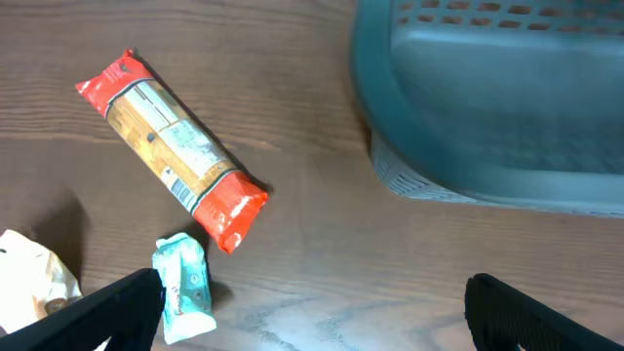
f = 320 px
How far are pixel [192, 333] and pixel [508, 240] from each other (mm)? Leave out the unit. 388
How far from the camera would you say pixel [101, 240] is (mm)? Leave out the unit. 405
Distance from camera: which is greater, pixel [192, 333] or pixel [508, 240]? pixel [508, 240]
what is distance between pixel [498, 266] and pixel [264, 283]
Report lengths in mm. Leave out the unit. 289
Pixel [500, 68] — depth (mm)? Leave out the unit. 415
